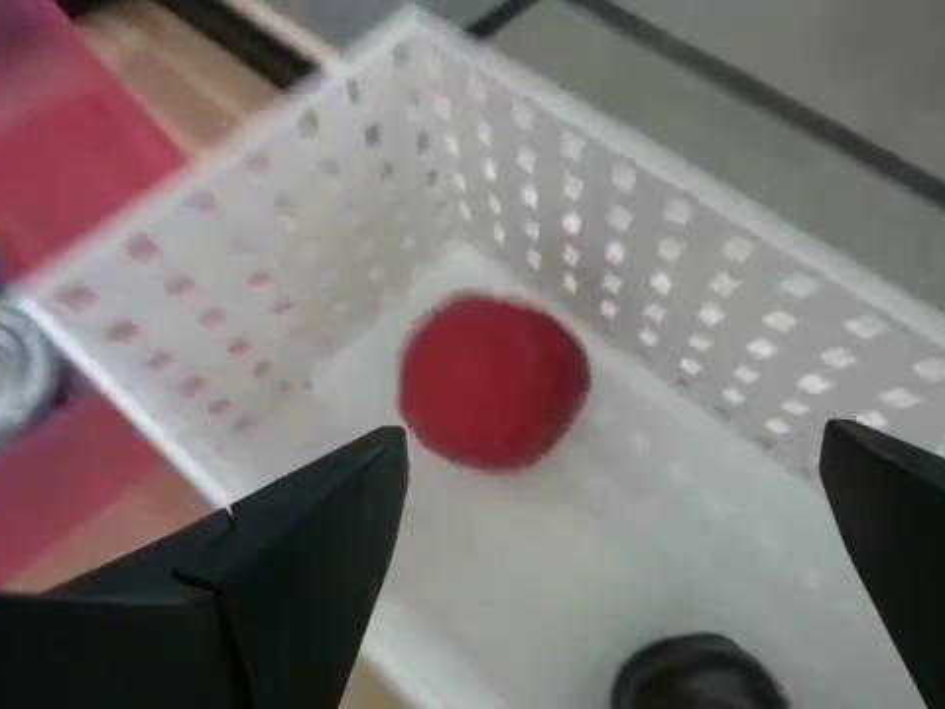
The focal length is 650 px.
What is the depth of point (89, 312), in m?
0.170
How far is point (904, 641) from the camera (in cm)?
8.7
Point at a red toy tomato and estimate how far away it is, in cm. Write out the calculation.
Position in the image: (497, 371)
Edges: (405, 350), (574, 417)
Size in pixels = √((574 − 405)² + (417 − 350)²) = 182 px
Actual size ≈ 6.2 cm
Distance from the camera = focal length × actual size / size in pixels = 650 × 6.2 / 182 = 22.1 cm
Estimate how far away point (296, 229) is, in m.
0.217
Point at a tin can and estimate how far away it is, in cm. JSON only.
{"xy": [2, 361], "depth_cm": 25.0}
